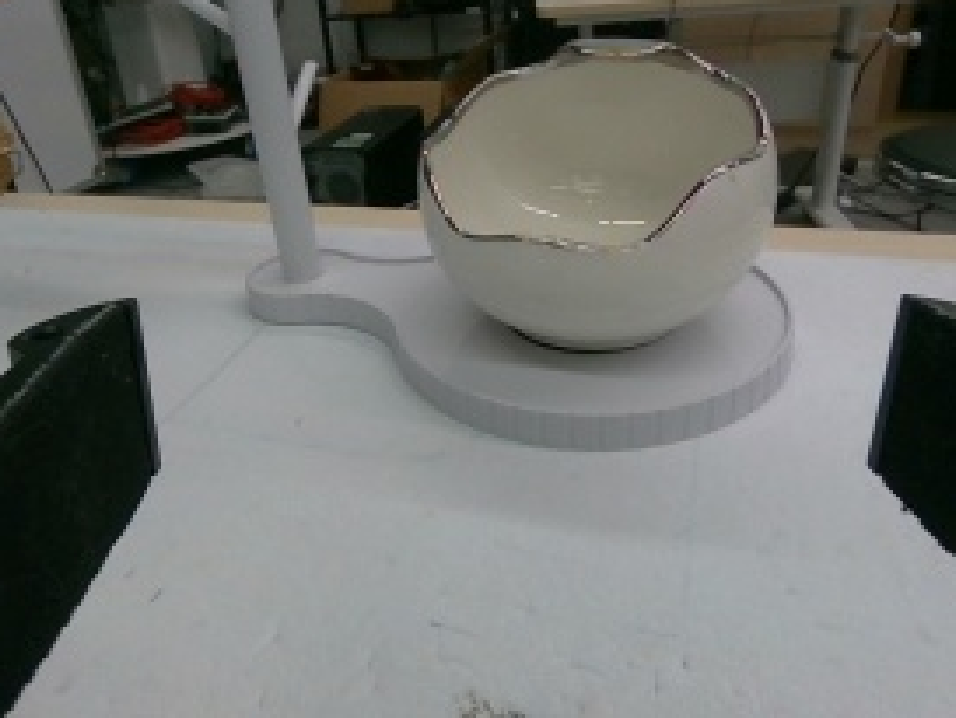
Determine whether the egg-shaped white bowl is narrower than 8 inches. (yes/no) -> yes
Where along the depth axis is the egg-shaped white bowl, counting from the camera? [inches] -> approximately 13.4 inches
